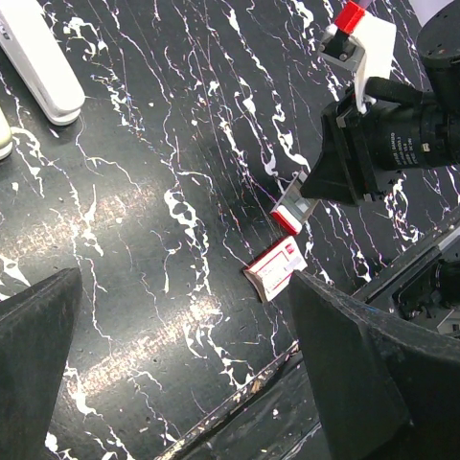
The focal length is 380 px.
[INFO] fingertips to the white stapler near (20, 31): 0.259 m.
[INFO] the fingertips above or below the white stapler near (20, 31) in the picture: Below.
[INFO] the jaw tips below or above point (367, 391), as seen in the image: Above.
